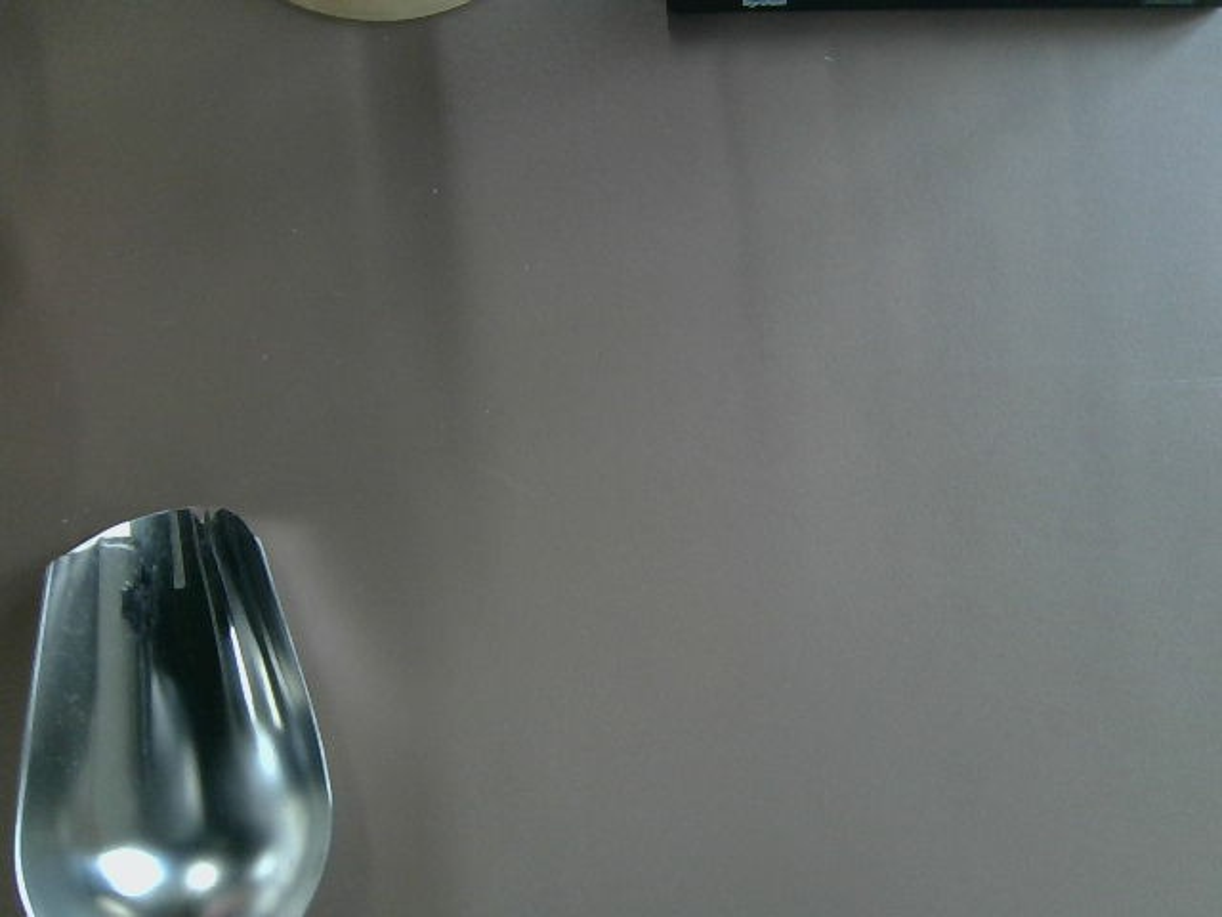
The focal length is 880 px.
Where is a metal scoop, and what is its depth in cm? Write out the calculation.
Position in the image: (176, 791)
Endpoints: (29, 713), (312, 713)
Span in pixels = 312 - 29 = 283 px
True span ≈ 8.7 cm
Distance = focal length × true span / span in pixels = 880 × 8.7 / 283 = 27.1 cm
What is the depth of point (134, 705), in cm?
28.1
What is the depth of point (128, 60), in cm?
30.2
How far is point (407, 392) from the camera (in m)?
0.308
